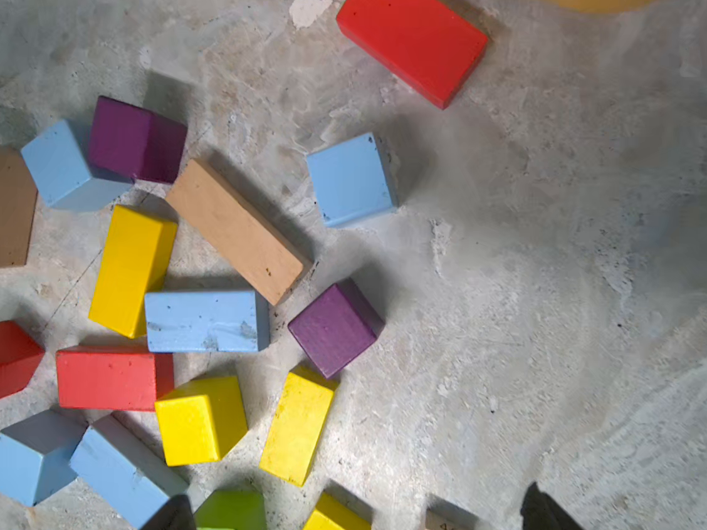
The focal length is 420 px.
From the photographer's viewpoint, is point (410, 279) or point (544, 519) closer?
point (544, 519)

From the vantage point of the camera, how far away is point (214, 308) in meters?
0.208

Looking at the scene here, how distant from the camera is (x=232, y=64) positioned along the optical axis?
216mm

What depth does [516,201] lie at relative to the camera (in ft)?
0.640

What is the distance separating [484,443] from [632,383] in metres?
0.070

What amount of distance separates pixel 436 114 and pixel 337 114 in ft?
0.155

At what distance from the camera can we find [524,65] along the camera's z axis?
0.192m

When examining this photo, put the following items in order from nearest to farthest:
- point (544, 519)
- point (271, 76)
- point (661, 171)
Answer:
1. point (544, 519)
2. point (661, 171)
3. point (271, 76)

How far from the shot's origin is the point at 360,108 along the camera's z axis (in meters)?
0.206

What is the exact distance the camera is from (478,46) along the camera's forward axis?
0.181 metres

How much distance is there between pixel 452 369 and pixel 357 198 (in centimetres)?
9.0

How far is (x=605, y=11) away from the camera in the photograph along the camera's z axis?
0.177 metres

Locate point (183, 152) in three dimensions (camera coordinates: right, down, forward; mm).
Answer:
(-89, -55, 223)

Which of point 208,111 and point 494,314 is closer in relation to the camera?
point 494,314

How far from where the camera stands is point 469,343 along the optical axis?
201 millimetres

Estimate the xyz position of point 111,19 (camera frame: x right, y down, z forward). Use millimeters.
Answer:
(-128, -121, 226)

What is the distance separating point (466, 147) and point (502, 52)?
0.134 ft

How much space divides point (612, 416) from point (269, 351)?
0.165 meters

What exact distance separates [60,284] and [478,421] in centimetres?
23.9

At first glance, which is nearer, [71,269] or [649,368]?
[649,368]

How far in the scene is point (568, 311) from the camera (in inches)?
7.61

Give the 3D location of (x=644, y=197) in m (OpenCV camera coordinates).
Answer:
(0.126, -0.027, 0.186)

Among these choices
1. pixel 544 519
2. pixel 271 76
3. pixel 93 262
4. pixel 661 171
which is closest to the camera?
pixel 544 519
